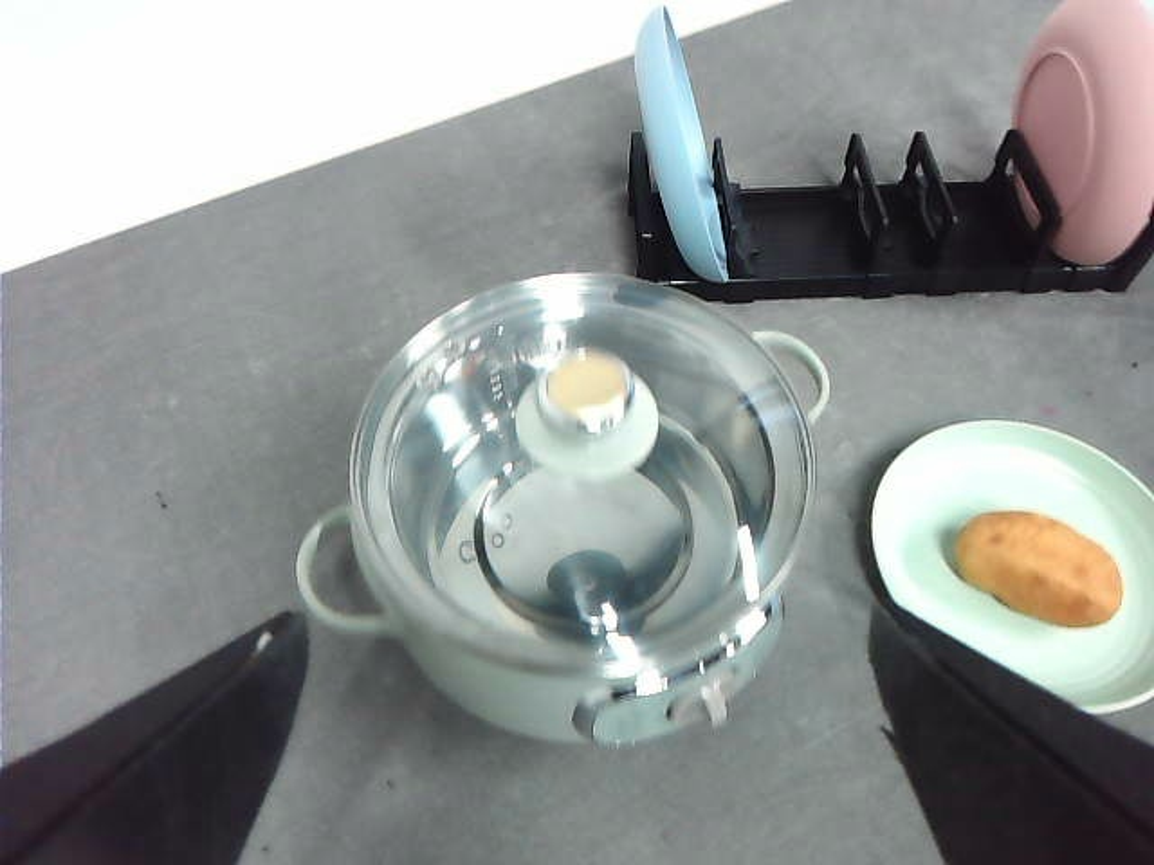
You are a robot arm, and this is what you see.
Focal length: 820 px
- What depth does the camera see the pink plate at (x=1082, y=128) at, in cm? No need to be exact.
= 59
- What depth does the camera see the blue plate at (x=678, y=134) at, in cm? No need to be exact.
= 52
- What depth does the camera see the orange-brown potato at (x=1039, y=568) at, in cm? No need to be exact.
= 49
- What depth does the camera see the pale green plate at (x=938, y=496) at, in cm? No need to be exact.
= 58
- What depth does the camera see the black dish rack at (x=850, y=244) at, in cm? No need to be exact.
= 71
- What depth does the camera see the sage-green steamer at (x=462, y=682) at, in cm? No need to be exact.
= 42
